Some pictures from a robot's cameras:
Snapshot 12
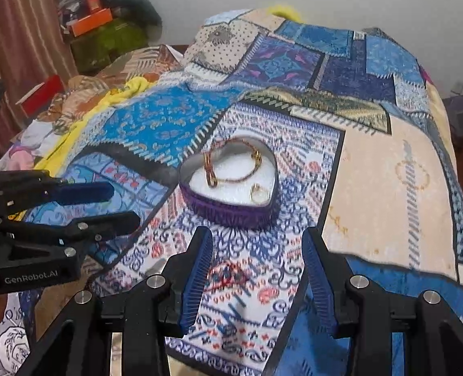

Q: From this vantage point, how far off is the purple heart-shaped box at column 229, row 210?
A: 8.5 in
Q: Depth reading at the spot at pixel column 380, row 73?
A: 21.3 in
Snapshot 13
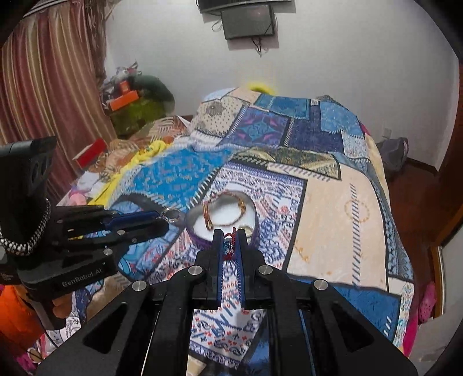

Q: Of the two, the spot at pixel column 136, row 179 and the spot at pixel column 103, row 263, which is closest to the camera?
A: The spot at pixel column 103, row 263
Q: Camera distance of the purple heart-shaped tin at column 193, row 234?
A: 8.7 in
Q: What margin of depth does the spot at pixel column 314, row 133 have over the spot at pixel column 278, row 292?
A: 20.1 in
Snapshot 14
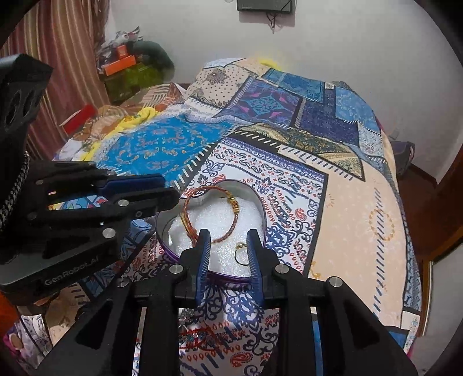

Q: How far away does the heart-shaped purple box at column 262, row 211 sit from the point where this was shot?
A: 6.3 in
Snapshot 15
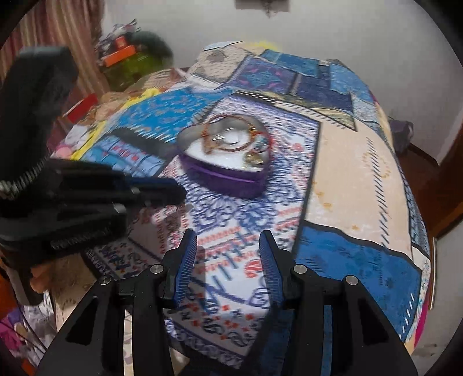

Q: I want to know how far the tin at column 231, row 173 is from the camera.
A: 5.7 in
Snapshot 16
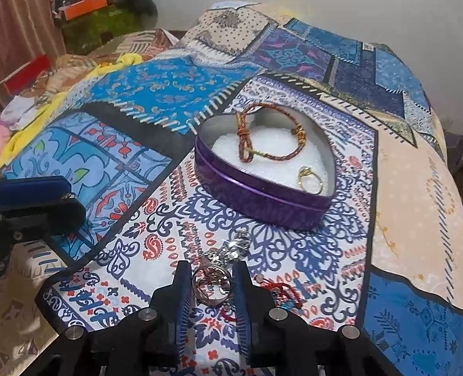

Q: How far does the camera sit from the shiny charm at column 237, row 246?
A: 5.5 in
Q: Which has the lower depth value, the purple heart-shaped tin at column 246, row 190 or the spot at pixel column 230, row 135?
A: The purple heart-shaped tin at column 246, row 190
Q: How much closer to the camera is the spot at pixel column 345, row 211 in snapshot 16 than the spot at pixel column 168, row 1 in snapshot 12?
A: 46.8 in
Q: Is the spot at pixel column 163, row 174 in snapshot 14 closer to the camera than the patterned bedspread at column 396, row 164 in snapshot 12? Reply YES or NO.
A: YES
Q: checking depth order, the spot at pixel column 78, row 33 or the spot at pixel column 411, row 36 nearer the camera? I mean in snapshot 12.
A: The spot at pixel column 411, row 36
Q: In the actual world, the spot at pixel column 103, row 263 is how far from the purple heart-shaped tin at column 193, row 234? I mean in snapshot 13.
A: 5.3 in
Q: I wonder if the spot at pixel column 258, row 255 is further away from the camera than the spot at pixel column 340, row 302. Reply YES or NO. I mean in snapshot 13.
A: YES
